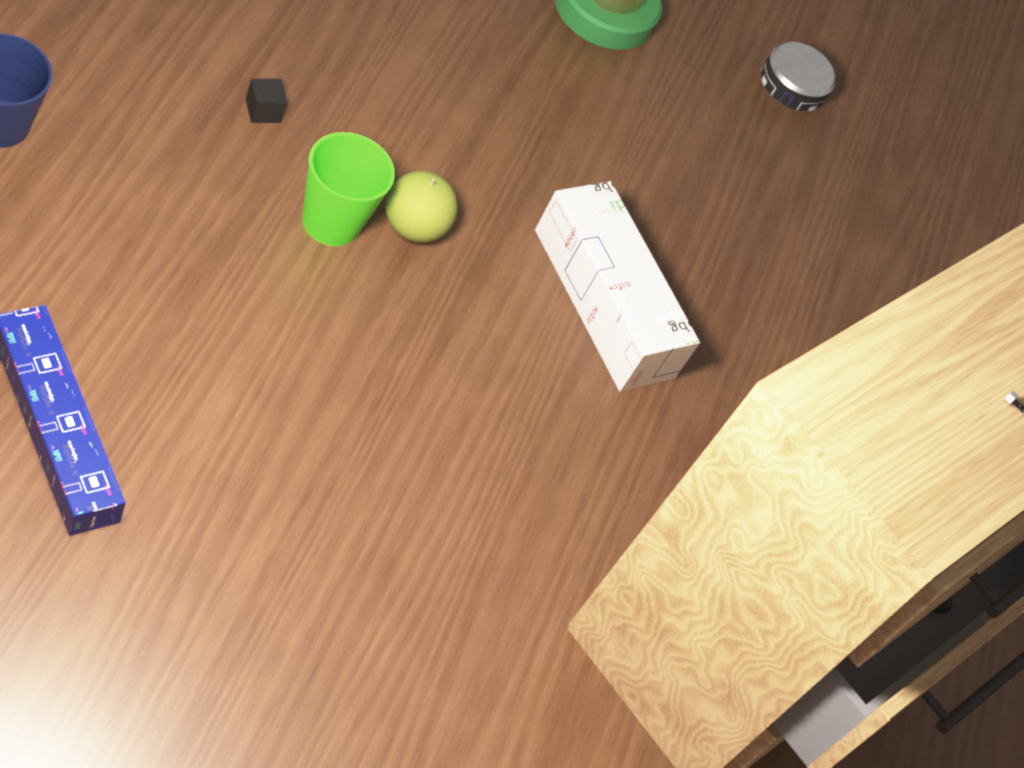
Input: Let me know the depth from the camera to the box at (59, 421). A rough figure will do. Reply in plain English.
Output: Its depth is about 154 centimetres.
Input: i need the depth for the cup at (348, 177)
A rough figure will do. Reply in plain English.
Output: 179 centimetres.
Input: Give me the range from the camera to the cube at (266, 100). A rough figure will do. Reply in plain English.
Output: The cube at (266, 100) sits about 182 centimetres away.
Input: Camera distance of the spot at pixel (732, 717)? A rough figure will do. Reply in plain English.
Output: Its depth is about 149 centimetres.
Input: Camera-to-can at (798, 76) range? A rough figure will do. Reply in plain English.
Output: It's 209 centimetres away.
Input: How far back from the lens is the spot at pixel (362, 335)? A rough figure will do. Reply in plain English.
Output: Approximately 173 centimetres.
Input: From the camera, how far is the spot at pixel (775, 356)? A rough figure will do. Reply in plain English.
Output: Its depth is about 189 centimetres.
